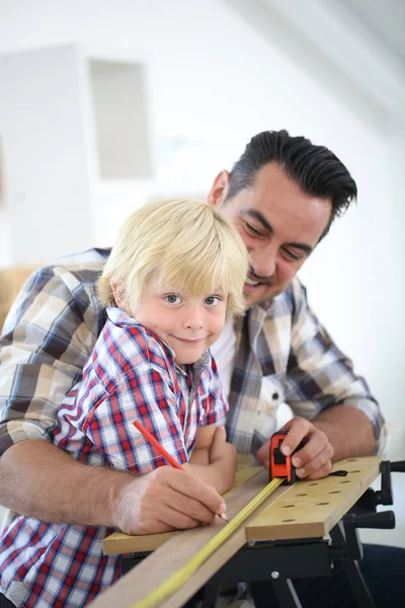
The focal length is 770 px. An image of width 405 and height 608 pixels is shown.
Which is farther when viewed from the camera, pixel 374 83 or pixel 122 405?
pixel 374 83

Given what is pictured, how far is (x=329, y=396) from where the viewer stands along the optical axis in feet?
5.98

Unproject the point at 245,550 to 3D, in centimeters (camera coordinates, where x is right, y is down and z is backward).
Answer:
(5, 31, -95)

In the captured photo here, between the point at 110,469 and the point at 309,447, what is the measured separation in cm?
34

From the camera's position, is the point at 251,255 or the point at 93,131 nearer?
the point at 251,255

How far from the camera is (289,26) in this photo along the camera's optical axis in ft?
13.1

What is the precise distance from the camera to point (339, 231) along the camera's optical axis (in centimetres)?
461

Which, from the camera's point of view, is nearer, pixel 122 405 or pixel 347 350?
pixel 122 405

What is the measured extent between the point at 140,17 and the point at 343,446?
3.24 m

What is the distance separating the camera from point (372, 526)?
0.99 metres

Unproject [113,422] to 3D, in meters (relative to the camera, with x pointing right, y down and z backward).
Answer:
(-0.13, 0.17, -1.10)

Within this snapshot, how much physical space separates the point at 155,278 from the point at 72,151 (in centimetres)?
198

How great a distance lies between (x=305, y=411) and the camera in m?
1.87

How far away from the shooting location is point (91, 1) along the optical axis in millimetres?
3941

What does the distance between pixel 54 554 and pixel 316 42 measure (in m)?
3.27

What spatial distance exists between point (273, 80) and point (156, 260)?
3688 millimetres

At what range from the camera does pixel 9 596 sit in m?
1.20

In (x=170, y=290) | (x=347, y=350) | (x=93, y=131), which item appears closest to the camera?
(x=170, y=290)

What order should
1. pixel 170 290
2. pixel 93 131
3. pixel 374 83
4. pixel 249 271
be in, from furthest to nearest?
1. pixel 374 83
2. pixel 93 131
3. pixel 249 271
4. pixel 170 290

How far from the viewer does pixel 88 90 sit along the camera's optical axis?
9.88ft

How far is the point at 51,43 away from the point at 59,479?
126 inches

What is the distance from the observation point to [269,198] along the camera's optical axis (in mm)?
1598

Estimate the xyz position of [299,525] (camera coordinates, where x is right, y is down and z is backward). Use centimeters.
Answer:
(12, 26, -91)
